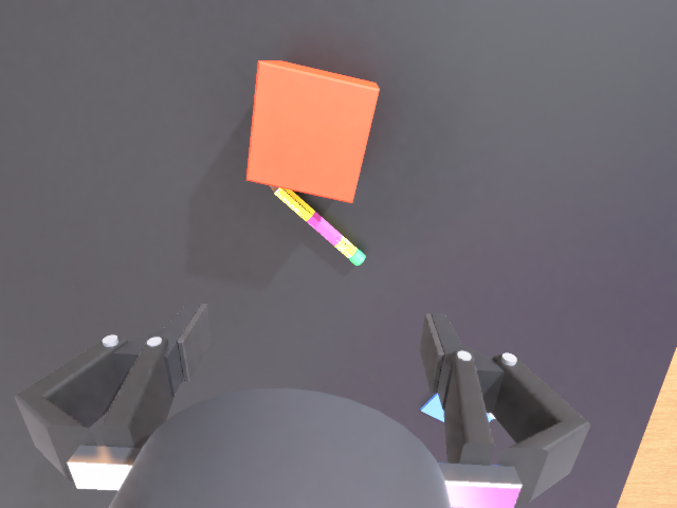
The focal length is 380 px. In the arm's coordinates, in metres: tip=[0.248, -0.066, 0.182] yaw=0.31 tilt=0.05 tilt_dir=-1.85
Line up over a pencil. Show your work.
Pencil: pixel (319, 224)
Going straight down, the gripper lands at: (333, 223)
Gap right in the picture ≈ -0.008 m
Gap up in the picture ≈ 0.002 m
Picture right, in the arm's axes = (cos(yaw), sin(yaw)) = (cos(0.31), sin(0.31)) = (0.952, 0.305)
Picture up, in the arm's axes = (-sin(yaw), cos(yaw)) = (-0.305, 0.952)
Move = gap right × picture right + gap up × picture up = -0.008 × (0.952, 0.305) + 0.002 × (-0.305, 0.952) = (-0.008, -0.001) m
New position = tip + move = (0.248, -0.066) + (-0.008, -0.001) = (0.240, -0.067) m
Distance to move = √((-0.008)² + (-0.001)²) = 0.008 m
Lined up to begin with (within 0.02 m)? 0.008 < 0.02, so yes
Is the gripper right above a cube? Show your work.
Cube: pixel (309, 129)
Going straight down, the gripper lands at: (333, 223)
Gap right in the picture ≈ -0.010 m
Gap up in the picture ≈ 0.070 m
Picture right, in the arm's axes = (cos(yaw), sin(yaw)) = (cos(0.31), sin(0.31)) = (0.952, 0.305)
Picture up, in the arm's axes = (-sin(yaw), cos(yaw)) = (-0.305, 0.952)
Move = gap right × picture right + gap up × picture up = -0.010 × (0.952, 0.305) + 0.070 × (-0.305, 0.952) = (-0.031, 0.064) m
New position = tip + move = (0.248, -0.066) + (-0.031, 0.064) = (0.217, -0.002) m
Distance to move = √((-0.031)² + 0.064²) = 0.071 m
Lined up (within 0.02 m)? 0.071 ≥ 0.02, so no
